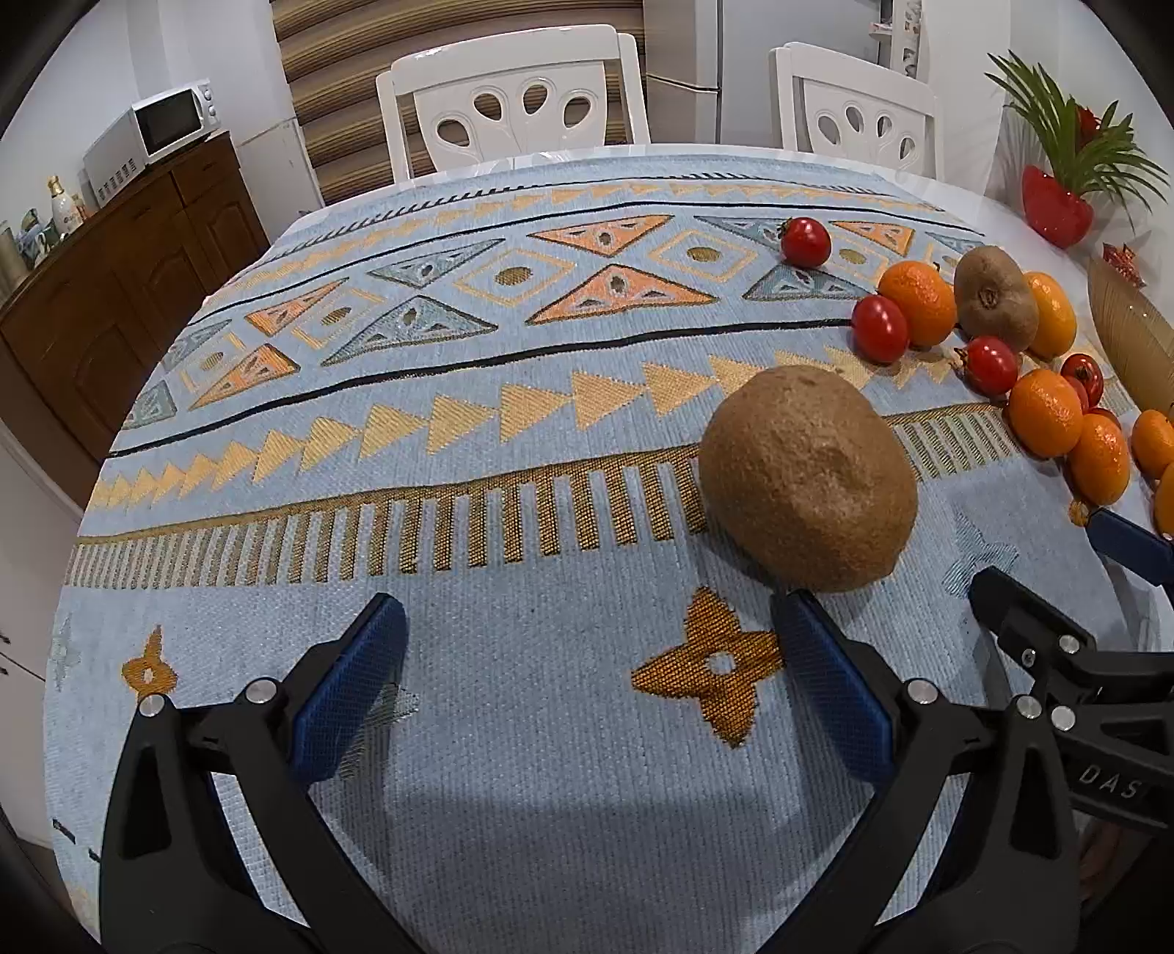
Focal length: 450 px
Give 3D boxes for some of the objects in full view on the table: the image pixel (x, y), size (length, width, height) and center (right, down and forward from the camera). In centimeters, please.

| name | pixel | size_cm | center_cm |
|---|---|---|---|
| brown kiwi fruit | [797, 466] | [5.2, 3.8, 4.7] | [5.2, 0.8, 10.2] |

